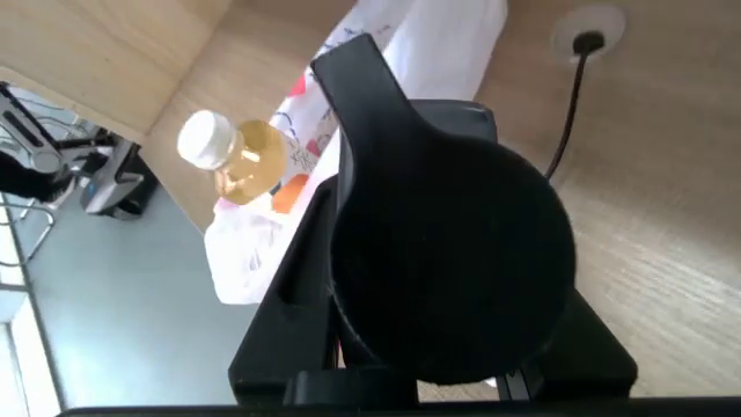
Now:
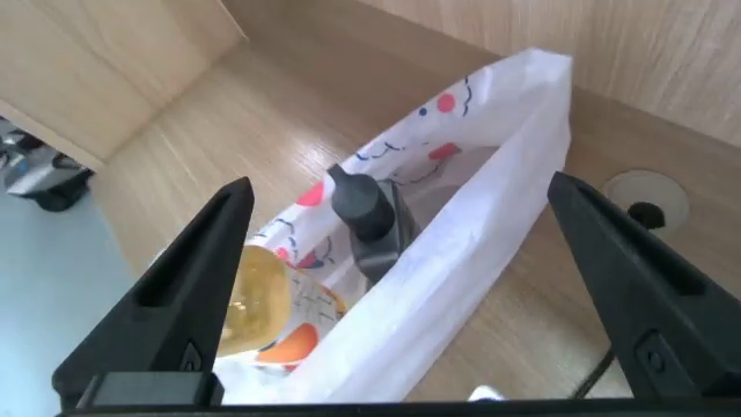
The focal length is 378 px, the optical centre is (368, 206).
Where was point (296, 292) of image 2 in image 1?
[293, 152]
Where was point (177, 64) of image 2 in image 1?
[184, 34]
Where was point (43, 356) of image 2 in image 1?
[144, 333]
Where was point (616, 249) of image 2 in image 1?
on the gripper
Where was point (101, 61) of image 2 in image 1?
[122, 45]
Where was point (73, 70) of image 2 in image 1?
[103, 56]
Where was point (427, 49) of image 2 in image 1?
out of view
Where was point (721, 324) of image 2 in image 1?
on the gripper
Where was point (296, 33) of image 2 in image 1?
out of view
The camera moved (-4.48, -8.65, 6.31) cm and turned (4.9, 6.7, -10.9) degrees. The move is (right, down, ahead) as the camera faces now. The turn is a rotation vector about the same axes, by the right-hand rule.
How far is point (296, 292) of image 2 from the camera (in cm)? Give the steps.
Same point in image 1: (293, 152)
Lens distortion: small
With the camera's turn undone = (293, 152) rotated by (-4.9, -6.7, 10.9) degrees = (256, 166)
Shift in y = 166 - 292 = -126 px
Pixels from centre = 166 - 206 = -40 px
Depth = (focal length × move down - pixels from centre × move ahead) / shift = (378 × (-8.65) - (-40) × 6.31) / (-126) = (-3269.7 - (-252.4)) / (-126) = -3017.3 / (-126) = 23.9 cm
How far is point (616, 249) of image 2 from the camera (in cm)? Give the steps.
Same point in image 1: it moves with the camera, so can't triangulate
Estimated depth ≈ 9.0 cm
